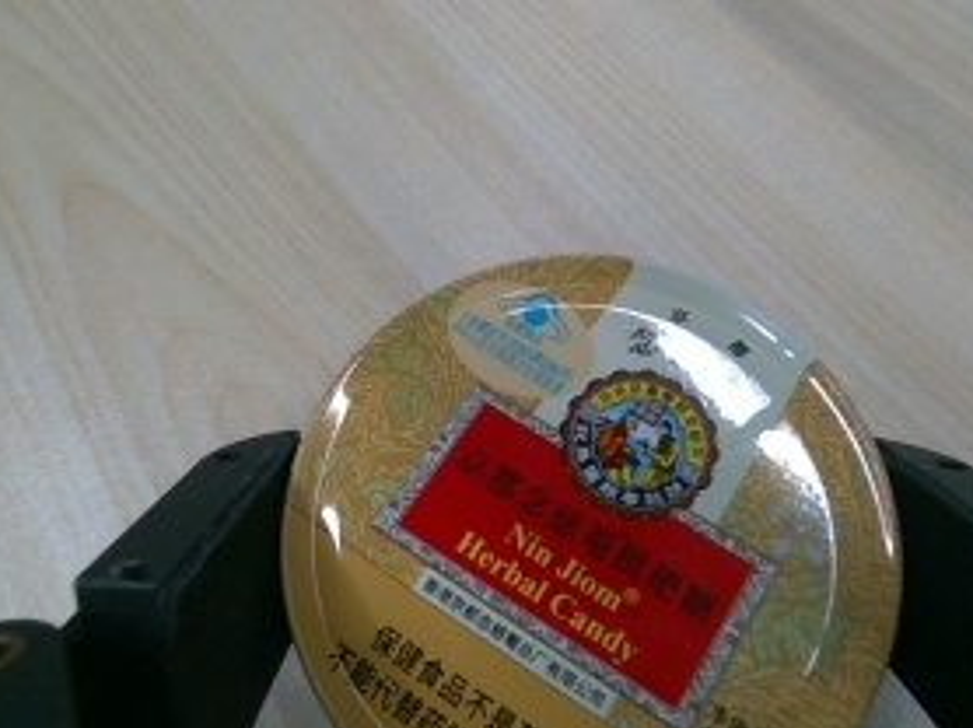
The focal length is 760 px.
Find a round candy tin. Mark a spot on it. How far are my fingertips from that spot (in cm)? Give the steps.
Where the fingertips would meet: pixel (559, 463), depth ≈ 11.2 cm
Round candy tin: pixel (596, 572), depth ≈ 8.5 cm
Ahead = object depth - fingertip depth = 8.5 - 11.2 = -2.7 cm
Right of the fingertips ≈ 0.2 cm
Down from the fingertips ≈ 1.0 cm
Total distance = sqrt(ahead^2 + right^2 + down^2) = sqrt((-2.7)^2 + 0.2^2 + 1.0^2) = 2.9 cm
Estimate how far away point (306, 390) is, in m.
0.12
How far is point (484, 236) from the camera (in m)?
0.13
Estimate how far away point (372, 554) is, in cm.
7.4
